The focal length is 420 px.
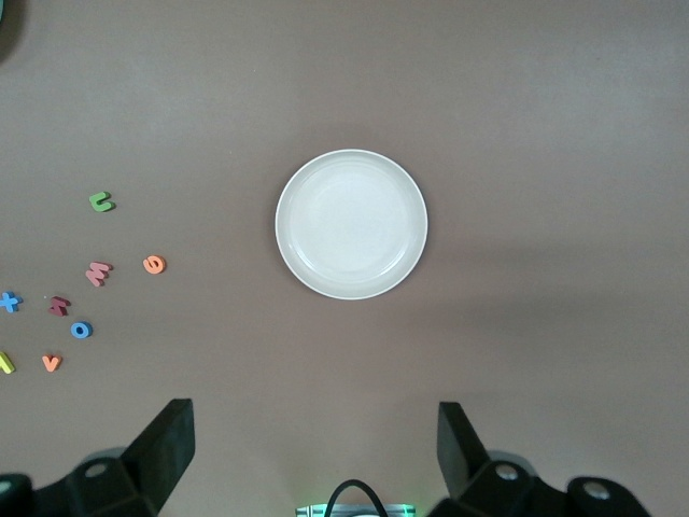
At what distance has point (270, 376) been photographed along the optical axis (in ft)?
2.029

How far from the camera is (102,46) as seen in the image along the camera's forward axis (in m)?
0.514

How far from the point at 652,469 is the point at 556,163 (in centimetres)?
51.0

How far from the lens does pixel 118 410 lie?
633 millimetres

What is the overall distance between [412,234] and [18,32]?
552 millimetres

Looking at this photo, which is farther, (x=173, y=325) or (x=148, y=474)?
(x=173, y=325)

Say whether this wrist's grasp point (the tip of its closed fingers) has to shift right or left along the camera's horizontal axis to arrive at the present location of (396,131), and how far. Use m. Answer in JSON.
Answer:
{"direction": "right", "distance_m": 0.075}

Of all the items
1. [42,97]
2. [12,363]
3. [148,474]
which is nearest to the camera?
[148,474]

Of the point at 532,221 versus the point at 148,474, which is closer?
the point at 148,474

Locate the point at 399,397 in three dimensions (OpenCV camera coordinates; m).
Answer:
(0.079, 0.207, 0.626)

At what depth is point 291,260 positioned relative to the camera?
559 millimetres

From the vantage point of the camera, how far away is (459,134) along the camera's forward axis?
0.538m

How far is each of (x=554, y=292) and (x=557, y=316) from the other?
0.037 metres

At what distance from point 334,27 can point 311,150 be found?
150mm

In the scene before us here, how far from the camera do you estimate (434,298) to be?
0.590m

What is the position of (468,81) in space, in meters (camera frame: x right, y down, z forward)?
(0.154, -0.226, 0.523)

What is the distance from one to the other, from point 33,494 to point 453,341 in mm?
556

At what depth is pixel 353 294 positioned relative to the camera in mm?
572

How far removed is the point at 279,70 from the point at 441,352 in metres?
0.444

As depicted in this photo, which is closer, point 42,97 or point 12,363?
point 42,97

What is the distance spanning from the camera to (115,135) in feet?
1.767

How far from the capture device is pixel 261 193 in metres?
0.557

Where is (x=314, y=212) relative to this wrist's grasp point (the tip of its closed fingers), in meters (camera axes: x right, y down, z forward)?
(-0.032, -0.123, 0.394)

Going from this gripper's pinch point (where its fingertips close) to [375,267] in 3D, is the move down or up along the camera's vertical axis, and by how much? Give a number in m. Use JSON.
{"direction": "up", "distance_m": 0.049}

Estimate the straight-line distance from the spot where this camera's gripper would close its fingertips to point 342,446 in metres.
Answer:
0.534

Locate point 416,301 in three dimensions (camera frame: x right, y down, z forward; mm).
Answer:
(98, 58, 591)

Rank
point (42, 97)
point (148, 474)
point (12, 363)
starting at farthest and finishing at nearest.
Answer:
point (12, 363) → point (42, 97) → point (148, 474)
